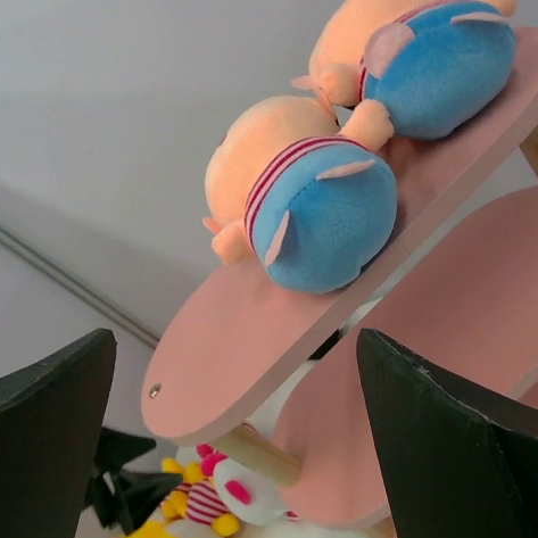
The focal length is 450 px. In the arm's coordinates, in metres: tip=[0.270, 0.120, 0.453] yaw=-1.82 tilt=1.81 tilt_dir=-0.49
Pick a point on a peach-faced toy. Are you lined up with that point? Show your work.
Peach-faced toy: pixel (300, 198)
Going straight down, the gripper lands: below the picture
Offset right in the picture ~ 0.031 m
Offset up in the picture ~ 0.103 m
Picture right, in the arm's axes = (cos(yaw), sin(yaw)) = (cos(-1.82), sin(-1.82)) = (-0.247, -0.969)
Picture up, in the arm's axes = (-sin(yaw), cos(yaw)) = (0.969, -0.247)
Move = offset right * picture right + offset up * picture up = 0.031 * (-0.247, -0.969) + 0.103 * (0.969, -0.247) = (0.092, -0.055) m
New position = tip + move = (0.270, 0.120) + (0.092, -0.055) = (0.362, 0.065) m
Distance to move = sqrt(0.092**2 + (-0.055)**2) = 0.107 m
Lined up (within 0.02 m)? 0.107 >= 0.02, so no
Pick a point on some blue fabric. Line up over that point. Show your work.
Blue fabric: pixel (449, 73)
Going straight down, the gripper lands: below the picture
Offset right in the picture ~ 0.132 m
Offset up in the picture ~ 0.154 m
Picture right, in the arm's axes = (cos(yaw), sin(yaw)) = (cos(-1.82), sin(-1.82)) = (-0.247, -0.969)
Picture up, in the arm's axes = (-sin(yaw), cos(yaw)) = (0.969, -0.247)
Move = offset right * picture right + offset up * picture up = 0.132 * (-0.247, -0.969) + 0.154 * (0.969, -0.247) = (0.117, -0.166) m
New position = tip + move = (0.270, 0.120) + (0.117, -0.166) = (0.387, -0.046) m
Distance to move = sqrt(0.117**2 + (-0.166)**2) = 0.203 m
Lined up to begin with (within 0.02 m)? 0.203 >= 0.02, so no
